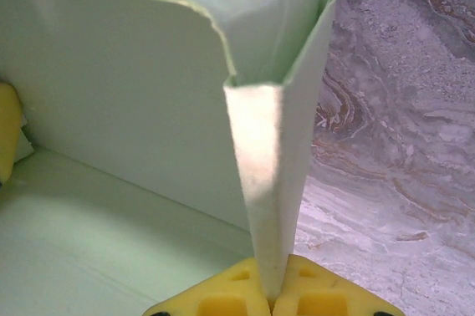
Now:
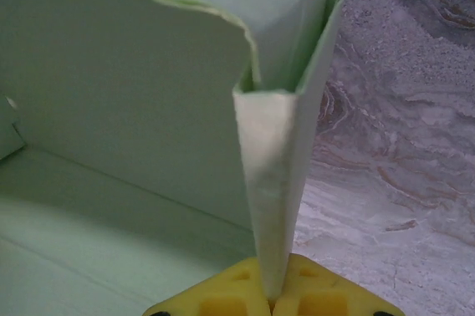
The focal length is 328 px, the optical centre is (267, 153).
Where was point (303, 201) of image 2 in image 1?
[316, 205]
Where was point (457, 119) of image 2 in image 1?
[473, 138]
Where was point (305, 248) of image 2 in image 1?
[316, 252]
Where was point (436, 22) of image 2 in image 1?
[459, 43]
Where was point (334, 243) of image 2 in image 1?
[344, 249]
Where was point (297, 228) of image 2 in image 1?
[308, 231]
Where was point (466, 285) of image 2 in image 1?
[471, 299]
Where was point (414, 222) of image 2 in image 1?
[424, 234]
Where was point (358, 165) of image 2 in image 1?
[373, 174]
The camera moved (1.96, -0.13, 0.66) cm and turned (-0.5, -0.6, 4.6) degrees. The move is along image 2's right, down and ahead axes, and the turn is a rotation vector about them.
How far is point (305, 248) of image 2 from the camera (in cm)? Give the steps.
Match in image 1: (316, 252)
Lens distortion: small
With the camera's turn undone = (316, 252) rotated by (0.5, 0.6, -4.6) degrees = (327, 245)
Disparity in x = 327 - 305 = 22 px
Pixels from centre = 327 - 267 = 60 px
Depth = (focal length * move right - pixels from centre * move ahead) / disparity = (328 * 1.96 - 60 * 0.66) / 22 = (642.88 - 39.6) / 22 = 603.28 / 22 = 27.4 cm
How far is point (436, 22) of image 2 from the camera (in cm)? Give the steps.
Match in image 1: (459, 43)
Lens distortion: small
With the camera's turn undone = (459, 43) rotated by (0.5, 0.6, -4.6) degrees = (455, 24)
Disparity in x = 455 - 436 = 19 px
Pixels from centre = 455 - 267 = 188 px
Depth = (focal length * move right - pixels from centre * move ahead) / disparity = (328 * 1.96 - 188 * 0.66) / 19 = (642.88 - 124.08) / 19 = 518.8 / 19 = 27.3 cm
